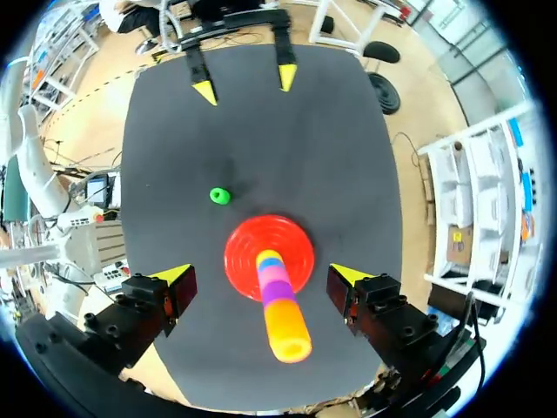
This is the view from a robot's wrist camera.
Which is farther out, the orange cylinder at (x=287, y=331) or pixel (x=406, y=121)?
pixel (x=406, y=121)
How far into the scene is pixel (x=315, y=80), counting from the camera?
about 36.6 centimeters
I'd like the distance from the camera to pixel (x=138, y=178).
about 34.5 centimeters
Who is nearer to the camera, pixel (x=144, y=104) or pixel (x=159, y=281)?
pixel (x=159, y=281)
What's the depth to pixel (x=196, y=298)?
about 33.5 centimeters
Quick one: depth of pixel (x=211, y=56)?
about 36.2 centimeters
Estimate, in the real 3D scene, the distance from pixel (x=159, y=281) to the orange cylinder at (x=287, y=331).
about 9.8 centimeters
